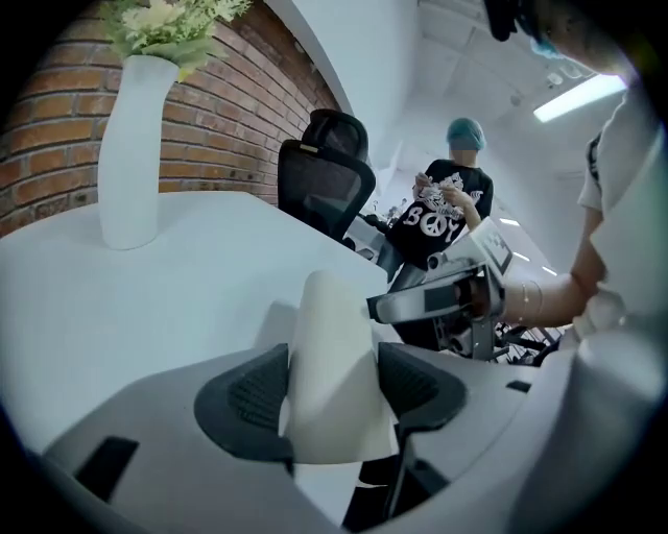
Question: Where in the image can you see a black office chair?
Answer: [324, 184]

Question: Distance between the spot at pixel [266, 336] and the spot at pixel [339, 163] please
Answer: ~55.0 cm.

